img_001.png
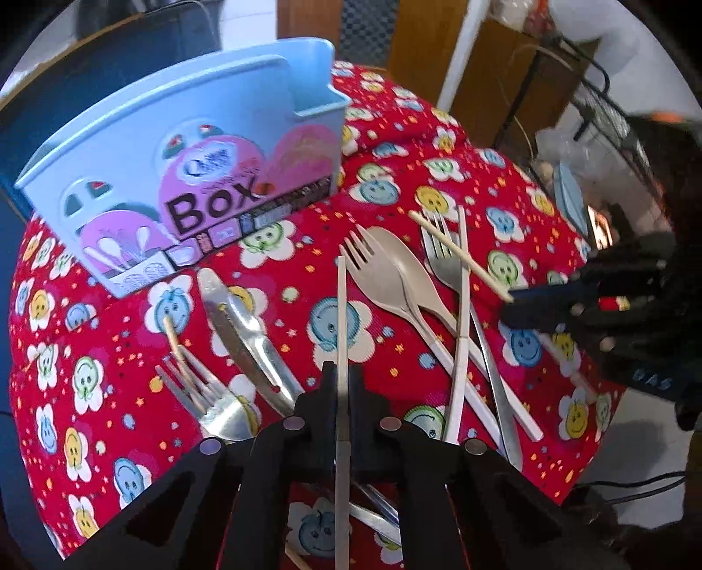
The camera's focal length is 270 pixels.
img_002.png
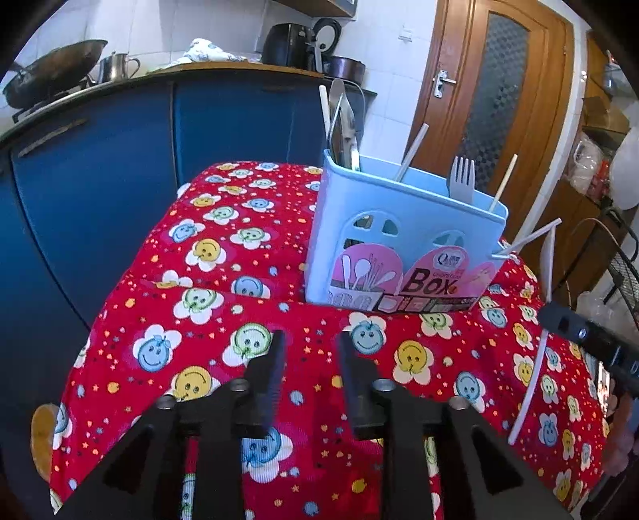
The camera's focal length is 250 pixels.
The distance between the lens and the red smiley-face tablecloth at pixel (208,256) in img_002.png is 22.3 cm.
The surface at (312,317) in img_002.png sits 19.0 cm from the camera.
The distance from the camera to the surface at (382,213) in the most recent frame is 14.8 cm.
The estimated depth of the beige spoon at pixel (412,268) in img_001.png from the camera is 15.5 cm.
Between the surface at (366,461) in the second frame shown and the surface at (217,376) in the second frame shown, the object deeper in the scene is the surface at (217,376) in the second frame shown.
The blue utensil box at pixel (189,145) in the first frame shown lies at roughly 9.2 cm from the camera.
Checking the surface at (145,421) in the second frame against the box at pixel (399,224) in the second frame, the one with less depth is the surface at (145,421) in the second frame.
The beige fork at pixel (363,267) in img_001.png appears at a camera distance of 15.1 cm.
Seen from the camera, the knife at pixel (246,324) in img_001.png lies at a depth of 13.5 cm.
